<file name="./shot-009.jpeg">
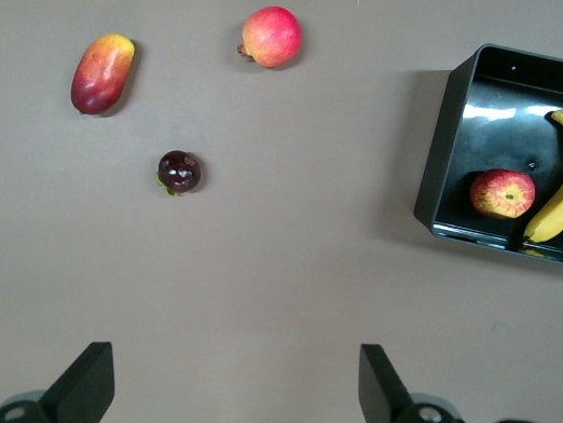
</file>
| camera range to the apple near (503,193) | 566 mm. |
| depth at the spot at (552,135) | 622 mm. |
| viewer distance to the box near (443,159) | 546 mm. |
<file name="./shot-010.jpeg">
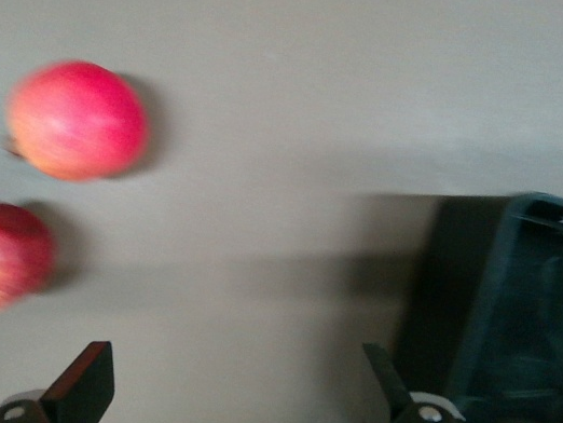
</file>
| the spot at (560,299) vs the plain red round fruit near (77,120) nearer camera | The plain red round fruit near (77,120). |
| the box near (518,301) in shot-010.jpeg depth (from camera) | 337 mm. |
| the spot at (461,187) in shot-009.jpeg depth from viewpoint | 631 mm. |
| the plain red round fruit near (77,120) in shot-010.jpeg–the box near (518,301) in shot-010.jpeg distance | 343 mm. |
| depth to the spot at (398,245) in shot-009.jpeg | 643 mm. |
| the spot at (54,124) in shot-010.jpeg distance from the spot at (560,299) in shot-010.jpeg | 384 mm. |
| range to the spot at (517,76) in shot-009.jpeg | 585 mm. |
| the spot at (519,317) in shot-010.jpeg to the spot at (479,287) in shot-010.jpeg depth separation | 100 mm. |
